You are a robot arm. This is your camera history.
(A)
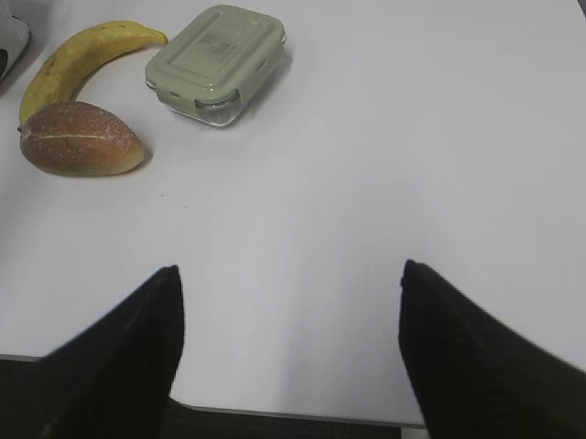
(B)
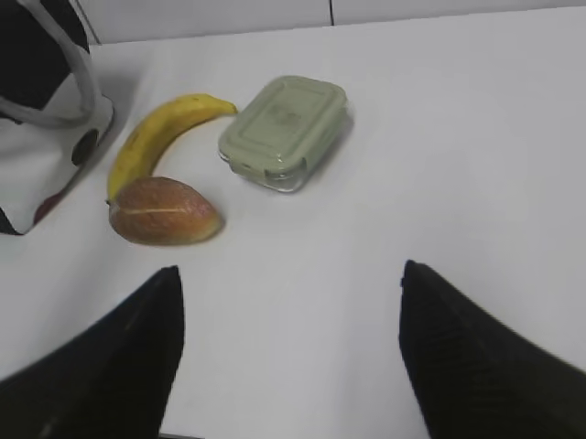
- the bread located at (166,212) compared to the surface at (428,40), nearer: bread located at (166,212)
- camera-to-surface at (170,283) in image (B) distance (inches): 4
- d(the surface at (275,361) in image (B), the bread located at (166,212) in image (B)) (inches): 7
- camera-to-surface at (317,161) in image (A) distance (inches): 17
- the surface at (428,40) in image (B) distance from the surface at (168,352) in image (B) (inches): 24
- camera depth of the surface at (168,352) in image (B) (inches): 4
